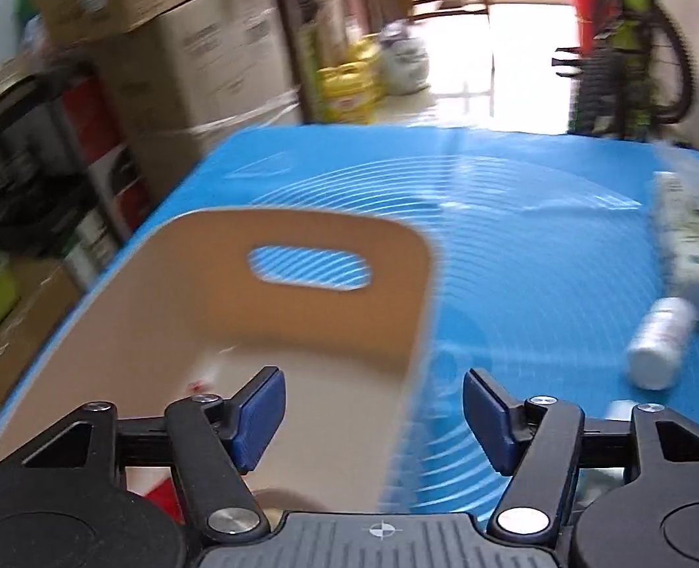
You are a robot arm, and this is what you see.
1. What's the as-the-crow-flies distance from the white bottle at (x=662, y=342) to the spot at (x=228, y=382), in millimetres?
Roughly 309 mm in a straight line.
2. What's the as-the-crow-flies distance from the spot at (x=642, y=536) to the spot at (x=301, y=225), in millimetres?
Roughly 274 mm in a straight line.
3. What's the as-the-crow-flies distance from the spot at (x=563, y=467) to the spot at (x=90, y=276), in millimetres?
Roughly 1261 mm in a straight line.
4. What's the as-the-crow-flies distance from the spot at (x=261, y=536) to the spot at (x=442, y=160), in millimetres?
Roughly 515 mm in a straight line.
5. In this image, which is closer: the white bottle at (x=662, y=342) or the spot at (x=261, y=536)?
The spot at (x=261, y=536) is nearer.
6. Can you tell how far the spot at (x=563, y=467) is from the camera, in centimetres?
The depth is 6.9 cm.
